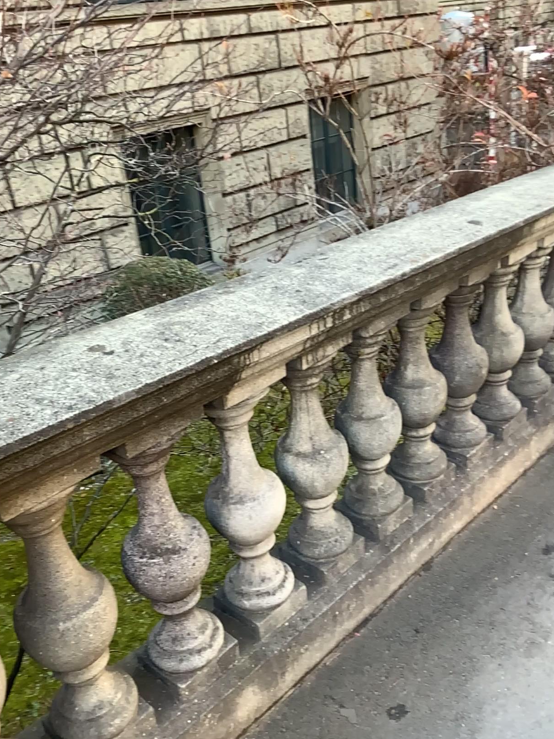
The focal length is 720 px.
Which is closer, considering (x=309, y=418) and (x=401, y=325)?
(x=309, y=418)

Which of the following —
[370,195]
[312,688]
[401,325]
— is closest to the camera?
[312,688]

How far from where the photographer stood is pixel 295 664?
194 cm

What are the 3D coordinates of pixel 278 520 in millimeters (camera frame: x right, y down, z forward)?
(4, 423, 2037)

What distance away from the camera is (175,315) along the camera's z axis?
1.55 meters

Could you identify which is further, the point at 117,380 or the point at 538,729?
the point at 538,729

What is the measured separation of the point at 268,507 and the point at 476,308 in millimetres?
1125

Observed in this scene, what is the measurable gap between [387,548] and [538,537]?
0.58m

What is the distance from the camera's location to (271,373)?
167cm

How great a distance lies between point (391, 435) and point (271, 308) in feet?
2.41

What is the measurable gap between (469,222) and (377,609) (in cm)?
118

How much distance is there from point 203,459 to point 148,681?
47.9 inches

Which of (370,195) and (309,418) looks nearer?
(309,418)

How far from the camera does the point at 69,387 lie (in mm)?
1247

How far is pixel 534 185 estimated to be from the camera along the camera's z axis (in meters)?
2.57

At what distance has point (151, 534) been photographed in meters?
1.59

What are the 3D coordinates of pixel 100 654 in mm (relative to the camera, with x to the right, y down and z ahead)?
(-366, 589, 1511)

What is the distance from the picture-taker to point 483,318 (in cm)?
254

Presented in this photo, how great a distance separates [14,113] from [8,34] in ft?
0.53

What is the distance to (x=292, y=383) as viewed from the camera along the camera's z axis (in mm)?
1895

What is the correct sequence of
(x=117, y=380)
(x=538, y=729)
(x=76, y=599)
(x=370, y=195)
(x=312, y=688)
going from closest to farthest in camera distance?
(x=117, y=380)
(x=76, y=599)
(x=538, y=729)
(x=312, y=688)
(x=370, y=195)

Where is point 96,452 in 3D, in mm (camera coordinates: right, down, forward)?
(-334, 154, 1347)

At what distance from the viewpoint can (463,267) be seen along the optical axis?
211 centimetres
